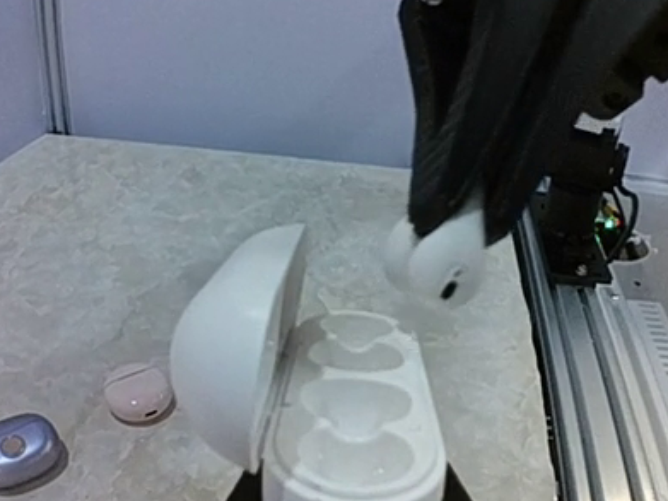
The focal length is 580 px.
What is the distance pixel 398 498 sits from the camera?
0.211ft

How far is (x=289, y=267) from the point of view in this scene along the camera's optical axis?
0.311ft

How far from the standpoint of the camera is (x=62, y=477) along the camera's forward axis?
33.3 cm

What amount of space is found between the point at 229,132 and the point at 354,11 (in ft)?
0.874

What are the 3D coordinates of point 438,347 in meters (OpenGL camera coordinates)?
(0.084, -0.080, -0.466)

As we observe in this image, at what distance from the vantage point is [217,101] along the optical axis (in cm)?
84.3

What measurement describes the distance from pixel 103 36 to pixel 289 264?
0.879 metres

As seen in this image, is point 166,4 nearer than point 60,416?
No

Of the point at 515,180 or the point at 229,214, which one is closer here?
the point at 515,180

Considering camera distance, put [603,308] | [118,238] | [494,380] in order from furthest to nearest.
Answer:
[118,238]
[603,308]
[494,380]

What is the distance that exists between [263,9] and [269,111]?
0.152 metres

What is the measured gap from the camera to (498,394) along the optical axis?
421 mm

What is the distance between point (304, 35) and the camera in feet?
2.517

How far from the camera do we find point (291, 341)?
96 mm

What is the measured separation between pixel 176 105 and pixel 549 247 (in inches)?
23.14

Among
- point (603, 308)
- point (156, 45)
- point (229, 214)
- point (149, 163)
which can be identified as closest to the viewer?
point (603, 308)

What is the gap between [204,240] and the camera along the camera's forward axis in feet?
1.955

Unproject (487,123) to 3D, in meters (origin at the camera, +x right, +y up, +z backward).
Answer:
(0.025, 0.020, -0.090)

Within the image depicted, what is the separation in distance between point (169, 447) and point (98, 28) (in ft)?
2.325

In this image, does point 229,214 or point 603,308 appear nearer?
point 603,308

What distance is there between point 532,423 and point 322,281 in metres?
0.236

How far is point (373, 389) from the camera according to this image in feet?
0.278

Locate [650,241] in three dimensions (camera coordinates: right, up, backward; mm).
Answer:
(375, 3, -623)
